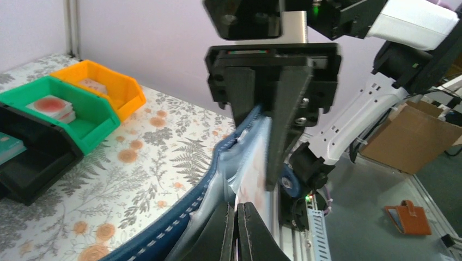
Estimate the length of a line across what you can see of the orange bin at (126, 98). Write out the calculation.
True span: about 18.5 cm
Edge pixels: (74, 65), (139, 107)
Span in the image = sqrt((139 - 74)^2 + (107 - 65)^2) = 77 px
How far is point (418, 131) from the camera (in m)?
0.777
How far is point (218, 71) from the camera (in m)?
0.172
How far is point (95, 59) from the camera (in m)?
0.799
